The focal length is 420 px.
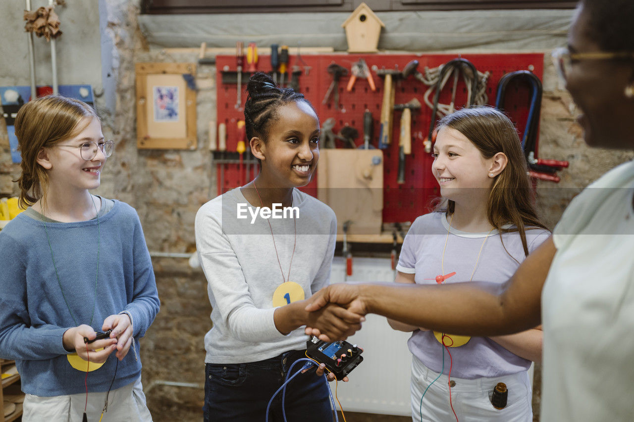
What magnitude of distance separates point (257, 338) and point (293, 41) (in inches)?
86.8

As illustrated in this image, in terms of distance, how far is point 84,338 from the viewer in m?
1.30

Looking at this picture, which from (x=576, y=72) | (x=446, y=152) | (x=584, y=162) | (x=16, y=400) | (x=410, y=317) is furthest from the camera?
(x=584, y=162)

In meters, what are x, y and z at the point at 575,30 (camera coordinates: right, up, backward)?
(0.47, 0.33, -0.76)

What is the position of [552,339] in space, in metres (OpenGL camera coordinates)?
(0.42, -0.23, -0.75)

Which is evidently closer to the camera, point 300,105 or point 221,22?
point 300,105

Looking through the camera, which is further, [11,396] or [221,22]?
[221,22]

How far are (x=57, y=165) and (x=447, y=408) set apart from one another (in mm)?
1562

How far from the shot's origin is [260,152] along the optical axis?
62.1 inches

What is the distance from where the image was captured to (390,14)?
282cm

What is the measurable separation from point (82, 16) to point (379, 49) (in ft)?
6.20

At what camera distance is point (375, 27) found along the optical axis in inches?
107

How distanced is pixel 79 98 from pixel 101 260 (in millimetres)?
1585

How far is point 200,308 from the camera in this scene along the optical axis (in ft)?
10.1

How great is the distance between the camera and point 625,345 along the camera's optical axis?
2.23 feet

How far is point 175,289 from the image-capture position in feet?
10.1

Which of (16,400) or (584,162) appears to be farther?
(584,162)

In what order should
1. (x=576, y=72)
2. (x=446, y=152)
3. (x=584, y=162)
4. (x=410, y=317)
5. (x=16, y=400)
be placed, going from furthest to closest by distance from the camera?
(x=584, y=162)
(x=16, y=400)
(x=446, y=152)
(x=410, y=317)
(x=576, y=72)

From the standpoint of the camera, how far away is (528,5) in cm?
278

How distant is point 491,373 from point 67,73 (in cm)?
284

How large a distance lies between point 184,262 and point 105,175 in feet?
2.69

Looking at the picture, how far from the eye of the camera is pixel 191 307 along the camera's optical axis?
3.08 metres

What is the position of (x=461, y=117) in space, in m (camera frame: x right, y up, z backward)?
(0.53, 0.34, -1.53)
